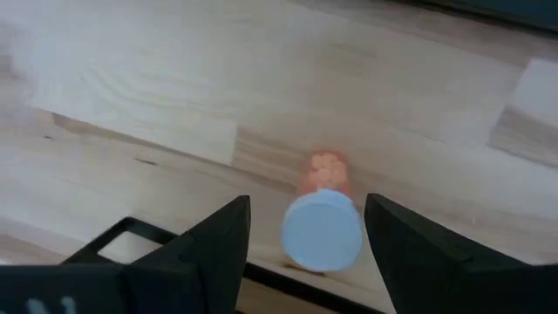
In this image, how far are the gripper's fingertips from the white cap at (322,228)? 15 mm
